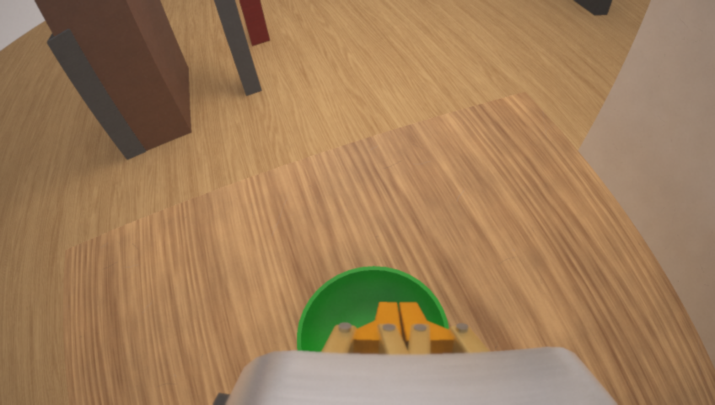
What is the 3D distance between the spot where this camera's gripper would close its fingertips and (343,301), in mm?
120

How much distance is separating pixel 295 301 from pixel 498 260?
6.57 inches

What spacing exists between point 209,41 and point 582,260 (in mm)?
2109

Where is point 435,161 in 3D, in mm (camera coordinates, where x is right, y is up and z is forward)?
(74, 39, 340)

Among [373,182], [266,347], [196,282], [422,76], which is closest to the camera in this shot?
[266,347]

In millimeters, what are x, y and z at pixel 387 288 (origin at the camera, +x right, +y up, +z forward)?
(22, -64, 263)

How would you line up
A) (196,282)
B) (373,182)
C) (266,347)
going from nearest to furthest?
(266,347) → (196,282) → (373,182)

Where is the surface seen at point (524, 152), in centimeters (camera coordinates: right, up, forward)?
(17.0, 5.1, 34.1)

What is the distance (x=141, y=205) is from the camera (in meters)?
1.23

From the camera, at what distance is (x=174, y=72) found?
135.2 cm

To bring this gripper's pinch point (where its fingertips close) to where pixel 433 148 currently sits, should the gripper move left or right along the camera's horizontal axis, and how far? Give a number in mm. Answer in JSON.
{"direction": "right", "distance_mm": 58}

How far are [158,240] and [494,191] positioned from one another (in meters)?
0.32

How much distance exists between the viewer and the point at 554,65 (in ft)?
5.09

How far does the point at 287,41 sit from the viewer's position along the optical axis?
5.713ft

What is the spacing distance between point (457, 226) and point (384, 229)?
63 millimetres

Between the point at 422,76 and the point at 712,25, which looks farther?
the point at 422,76

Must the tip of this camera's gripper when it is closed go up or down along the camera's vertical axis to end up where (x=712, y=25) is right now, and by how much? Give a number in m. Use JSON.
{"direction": "up", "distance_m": 0.269}

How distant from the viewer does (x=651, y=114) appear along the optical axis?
1.374ft

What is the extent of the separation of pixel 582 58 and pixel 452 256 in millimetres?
1906

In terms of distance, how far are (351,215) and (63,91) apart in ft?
8.37

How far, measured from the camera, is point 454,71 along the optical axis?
152.8cm

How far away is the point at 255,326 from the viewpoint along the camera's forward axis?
0.865ft

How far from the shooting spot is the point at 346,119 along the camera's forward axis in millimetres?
1389

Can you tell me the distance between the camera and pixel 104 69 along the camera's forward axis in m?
1.02

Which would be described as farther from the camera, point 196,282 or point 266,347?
point 196,282

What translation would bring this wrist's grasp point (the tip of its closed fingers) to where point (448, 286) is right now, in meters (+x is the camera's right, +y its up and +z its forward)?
(0.054, -0.017, 0.126)
